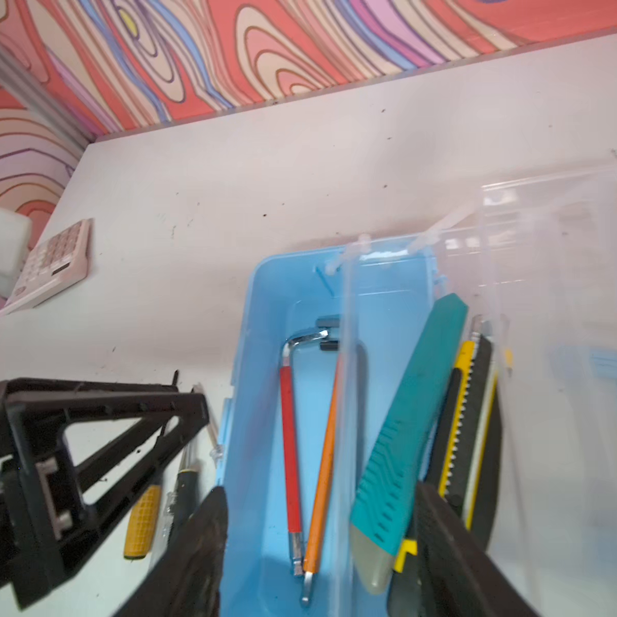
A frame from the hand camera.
[INFO] the teal cutter seen at (384, 495) width across: 2.6 cm.
